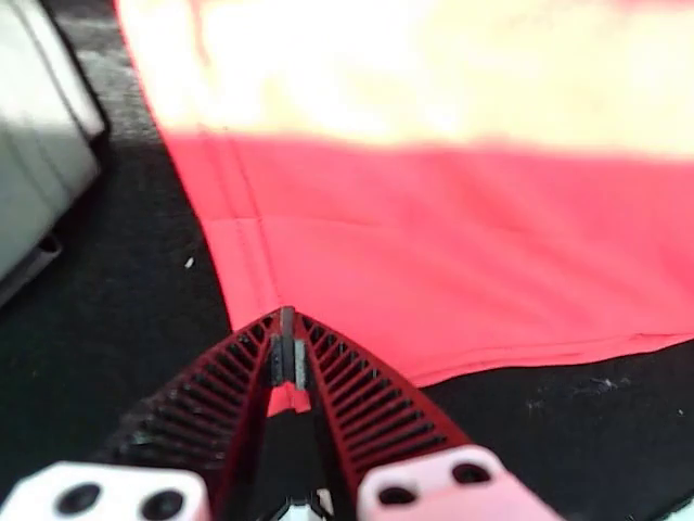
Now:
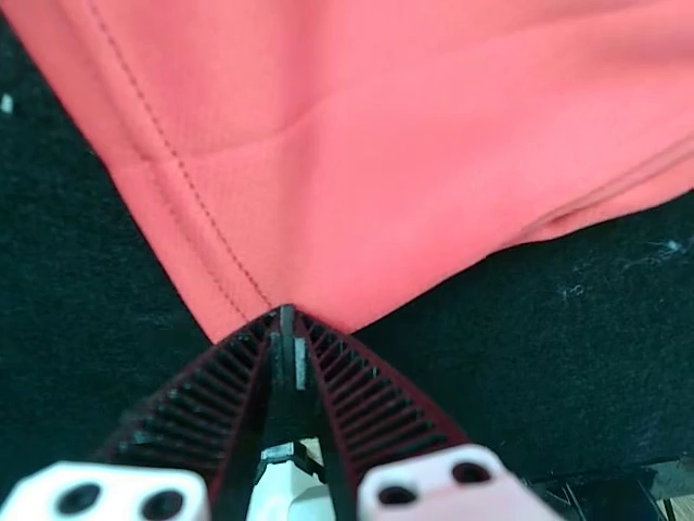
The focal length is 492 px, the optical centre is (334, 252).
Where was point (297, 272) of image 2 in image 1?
hidden
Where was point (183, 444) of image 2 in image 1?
on the gripper
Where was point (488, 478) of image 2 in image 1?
on the gripper
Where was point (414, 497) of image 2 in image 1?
on the gripper
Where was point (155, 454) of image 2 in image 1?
on the gripper
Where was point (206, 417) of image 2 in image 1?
on the gripper
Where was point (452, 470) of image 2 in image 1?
on the gripper
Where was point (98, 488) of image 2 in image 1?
on the gripper
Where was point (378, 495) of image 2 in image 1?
on the gripper
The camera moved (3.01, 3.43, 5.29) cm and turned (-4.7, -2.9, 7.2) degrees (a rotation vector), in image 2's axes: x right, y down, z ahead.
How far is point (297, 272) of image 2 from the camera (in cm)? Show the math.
In image 1: hidden, so can't triangulate
Depth by eye: about 13.9 cm
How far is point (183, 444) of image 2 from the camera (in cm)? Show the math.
In image 1: it moves with the camera, so can't triangulate
Depth by eye: about 8.4 cm
